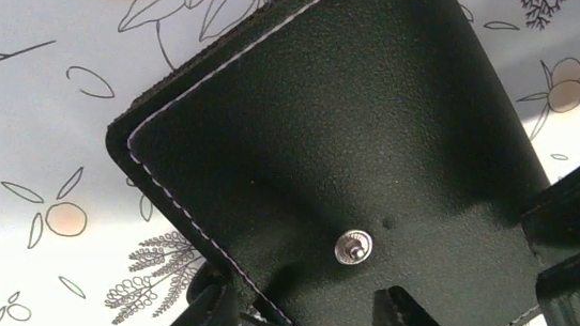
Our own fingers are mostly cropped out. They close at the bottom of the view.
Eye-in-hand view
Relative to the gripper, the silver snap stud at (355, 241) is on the right.
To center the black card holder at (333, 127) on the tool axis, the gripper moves 0.005 m right and 0.035 m up.
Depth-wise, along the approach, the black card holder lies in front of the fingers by 0.013 m.
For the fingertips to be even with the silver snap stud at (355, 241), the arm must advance 0.012 m.
